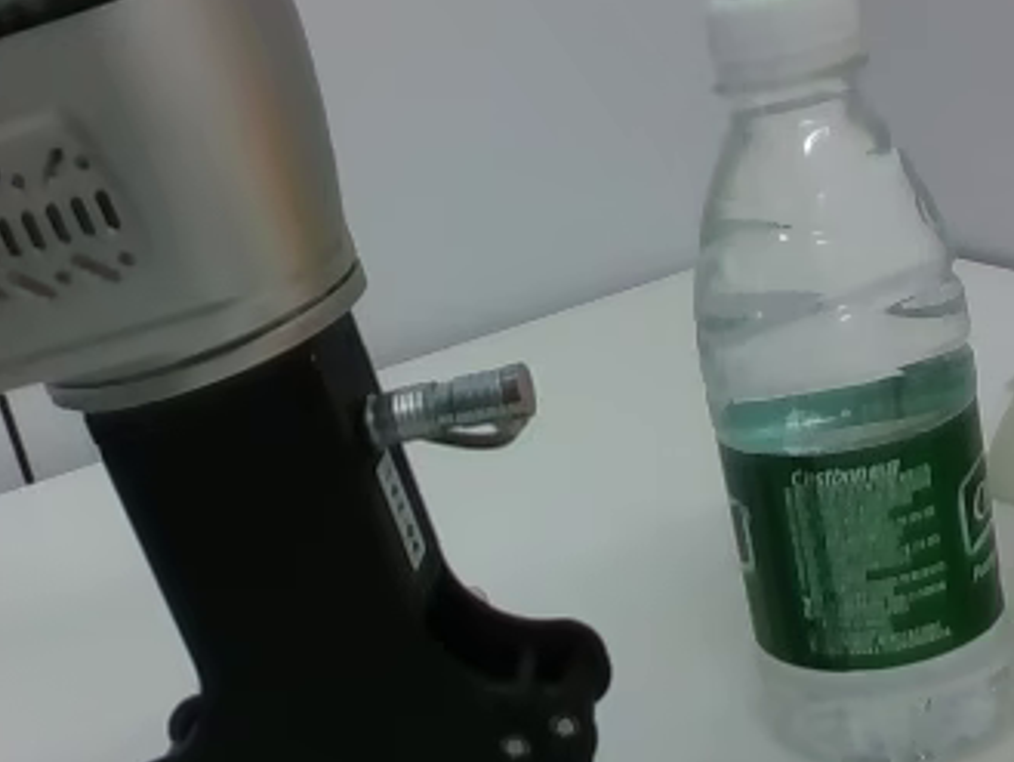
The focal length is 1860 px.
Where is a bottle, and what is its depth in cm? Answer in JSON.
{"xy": [827, 291], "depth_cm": 39.9}
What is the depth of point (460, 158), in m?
0.862
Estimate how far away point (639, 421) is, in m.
0.723
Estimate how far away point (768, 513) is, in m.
0.419
